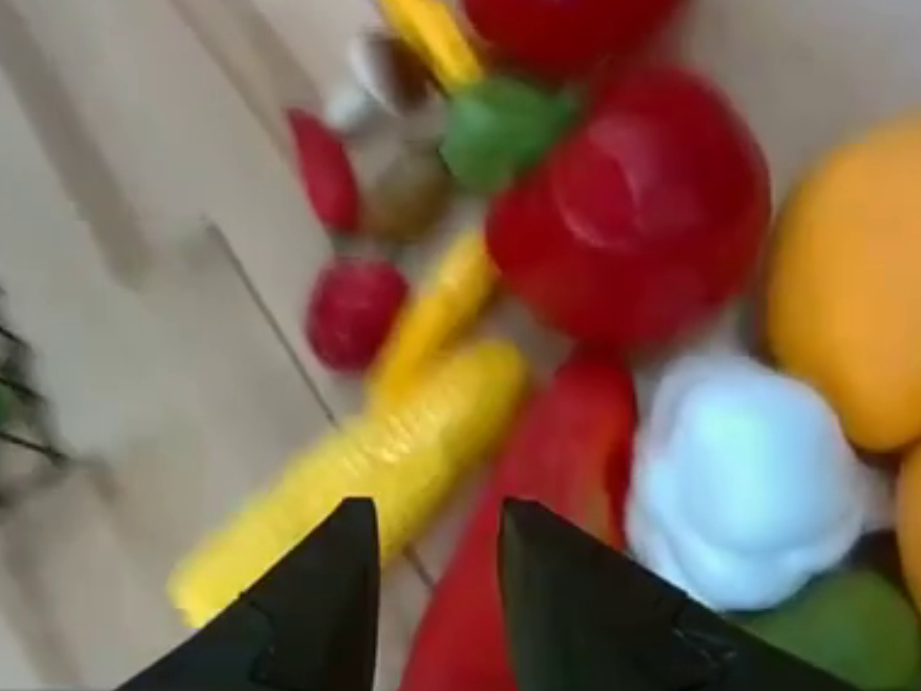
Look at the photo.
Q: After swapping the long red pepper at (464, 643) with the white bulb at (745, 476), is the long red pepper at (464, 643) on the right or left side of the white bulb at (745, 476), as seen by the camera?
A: right
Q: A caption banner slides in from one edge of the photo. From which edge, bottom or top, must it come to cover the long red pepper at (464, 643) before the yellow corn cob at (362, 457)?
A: bottom
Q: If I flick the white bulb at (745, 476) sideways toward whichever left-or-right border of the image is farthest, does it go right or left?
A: left
